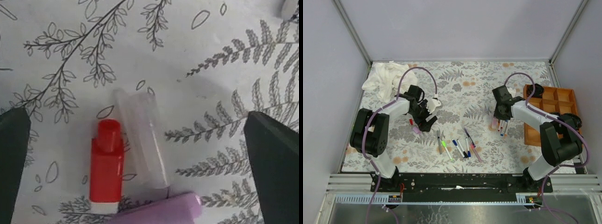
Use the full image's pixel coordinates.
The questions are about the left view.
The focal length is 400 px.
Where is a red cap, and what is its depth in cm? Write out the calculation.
Position in the image: (107, 166)
Endpoints: (91, 165), (123, 167)
Apparent size = √((123 - 91)² + (167 - 165)²) = 32 px
Physical size ≈ 1.3 cm
Distance from the camera = focal length · physical size / apparent size = 400 · 1.3 / 32 = 16.2 cm
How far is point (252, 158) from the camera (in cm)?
14.2
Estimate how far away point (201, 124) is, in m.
0.165
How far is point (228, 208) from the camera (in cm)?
18.4
